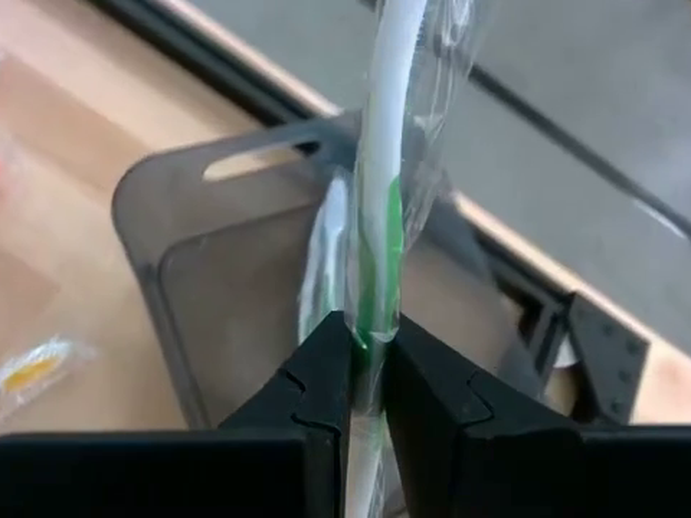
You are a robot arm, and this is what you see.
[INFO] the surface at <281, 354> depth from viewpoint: 24.7 cm.
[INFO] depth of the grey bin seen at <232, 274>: 25.1 cm.
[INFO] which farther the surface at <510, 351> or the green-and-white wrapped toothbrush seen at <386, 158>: The surface at <510, 351>.
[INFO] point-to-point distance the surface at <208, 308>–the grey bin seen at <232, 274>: 2.2 cm.
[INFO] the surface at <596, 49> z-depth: 177.2 cm.
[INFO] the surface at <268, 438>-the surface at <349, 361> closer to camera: The surface at <268, 438>.
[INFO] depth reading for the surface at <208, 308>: 24.2 cm.
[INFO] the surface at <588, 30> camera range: 178.8 cm.
